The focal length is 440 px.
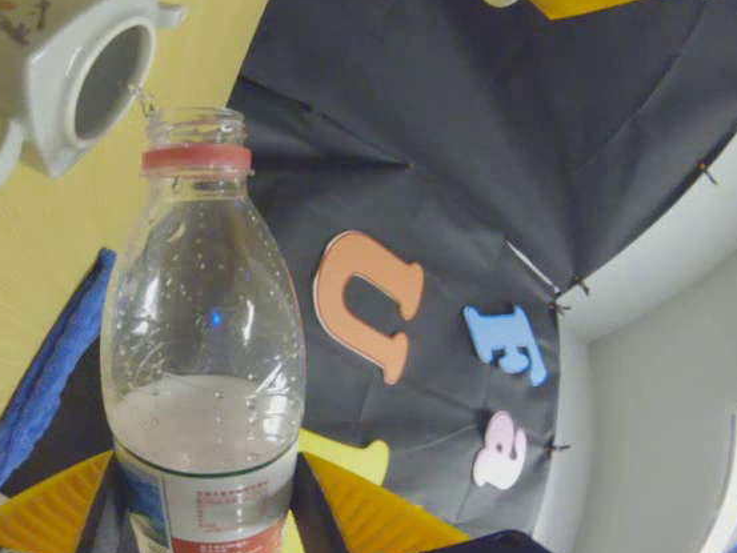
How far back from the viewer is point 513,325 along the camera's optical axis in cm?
139.5

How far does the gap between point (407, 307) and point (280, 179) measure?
1.480ft

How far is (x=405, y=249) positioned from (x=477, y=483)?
2.378ft

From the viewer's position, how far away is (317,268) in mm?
889

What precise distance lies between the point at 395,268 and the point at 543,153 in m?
0.616

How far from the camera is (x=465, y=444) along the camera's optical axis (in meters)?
1.015

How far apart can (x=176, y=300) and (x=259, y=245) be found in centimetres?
2.8

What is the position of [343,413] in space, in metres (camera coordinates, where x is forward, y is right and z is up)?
(0.791, -0.035, -0.297)

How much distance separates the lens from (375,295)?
977mm

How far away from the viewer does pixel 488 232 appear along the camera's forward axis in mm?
1430

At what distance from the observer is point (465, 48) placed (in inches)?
39.50

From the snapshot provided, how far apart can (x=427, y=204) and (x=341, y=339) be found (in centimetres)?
60.0

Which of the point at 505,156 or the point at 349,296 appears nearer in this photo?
the point at 349,296

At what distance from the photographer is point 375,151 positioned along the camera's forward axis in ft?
3.642

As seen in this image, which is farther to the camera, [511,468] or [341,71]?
[511,468]

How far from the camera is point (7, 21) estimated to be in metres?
0.062

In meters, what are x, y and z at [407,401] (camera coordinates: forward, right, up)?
(0.921, 0.100, -0.308)

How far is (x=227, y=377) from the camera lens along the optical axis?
0.330ft

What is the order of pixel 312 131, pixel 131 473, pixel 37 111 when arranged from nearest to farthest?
pixel 37 111 → pixel 131 473 → pixel 312 131

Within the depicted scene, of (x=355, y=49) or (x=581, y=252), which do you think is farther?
(x=581, y=252)

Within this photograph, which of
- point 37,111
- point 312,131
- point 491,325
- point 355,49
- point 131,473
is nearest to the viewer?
point 37,111

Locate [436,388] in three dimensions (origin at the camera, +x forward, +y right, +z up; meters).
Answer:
(1.007, 0.179, -0.299)

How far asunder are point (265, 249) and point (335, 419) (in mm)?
731
